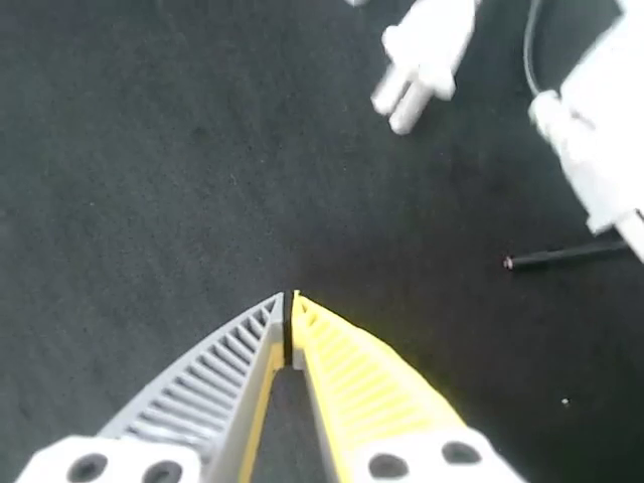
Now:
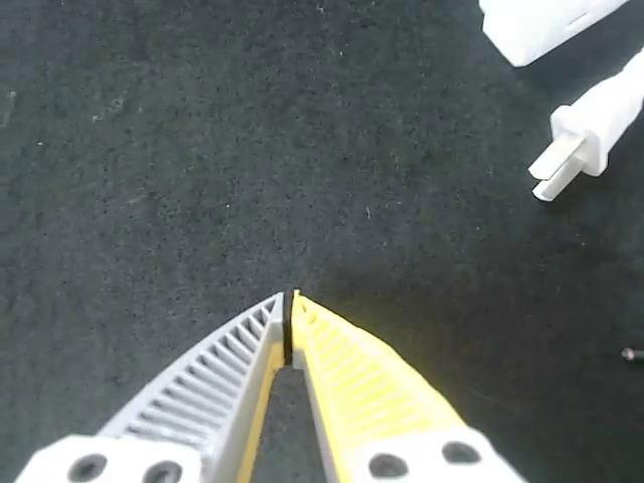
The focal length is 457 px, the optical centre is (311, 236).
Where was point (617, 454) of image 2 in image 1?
[514, 362]
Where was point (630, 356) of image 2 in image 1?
[510, 265]
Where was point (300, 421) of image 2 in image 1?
hidden
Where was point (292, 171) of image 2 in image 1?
[150, 150]
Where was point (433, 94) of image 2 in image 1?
[276, 39]
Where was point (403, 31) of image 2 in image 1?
out of view
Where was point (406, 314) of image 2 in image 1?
[290, 270]
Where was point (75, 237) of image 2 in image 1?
out of view
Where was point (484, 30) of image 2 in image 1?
out of view
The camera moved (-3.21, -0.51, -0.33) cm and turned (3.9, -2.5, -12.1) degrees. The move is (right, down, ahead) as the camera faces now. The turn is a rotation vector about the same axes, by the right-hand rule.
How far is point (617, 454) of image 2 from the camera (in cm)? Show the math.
In image 1: (514, 362)
Lens distortion: small
Without the rotation = (514, 362) rotated by (-3.9, 2.5, 12.1) degrees = (508, 443)
Parallax in x = 508 - 617 = -109 px
Pixels from centre = 508 - 311 = 197 px
Depth = (focal length * move right - pixels from centre * move ahead) / parallax = (457 * (-3.21) - 197 * (-0.33)) / (-109) = (-1466.97 - (-65.01)) / (-109) = -1401.96 / (-109) = 12.9 cm
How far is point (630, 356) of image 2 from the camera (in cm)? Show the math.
In image 1: (510, 265)
Lens distortion: small
Without the rotation = (510, 265) rotated by (-3.9, 2.5, 12.1) degrees = (522, 342)
Parallax in x = 522 - 630 = -108 px
Pixels from centre = 522 - 311 = 211 px
Depth = (focal length * move right - pixels from centre * move ahead) / parallax = (457 * (-3.21) - 211 * (-0.33)) / (-108) = (-1466.97 - (-69.63)) / (-108) = -1397.34 / (-108) = 12.9 cm
